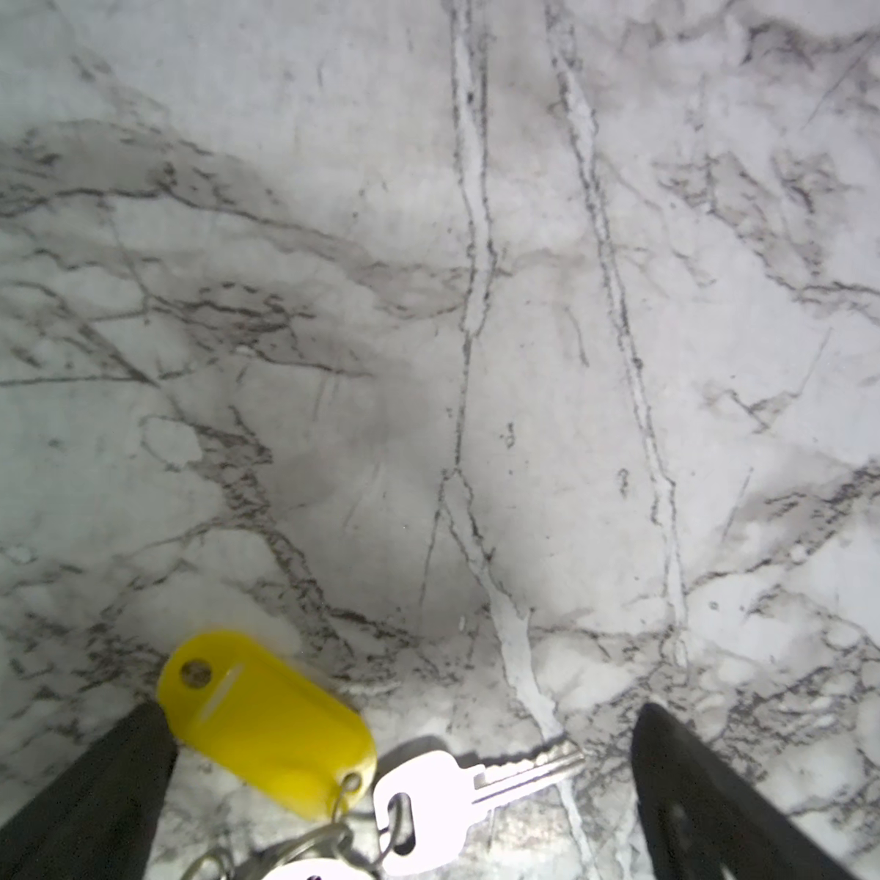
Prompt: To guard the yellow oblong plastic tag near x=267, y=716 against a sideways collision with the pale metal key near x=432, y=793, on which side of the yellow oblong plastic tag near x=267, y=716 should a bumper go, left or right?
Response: right

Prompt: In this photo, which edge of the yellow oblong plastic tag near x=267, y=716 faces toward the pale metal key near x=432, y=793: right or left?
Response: right

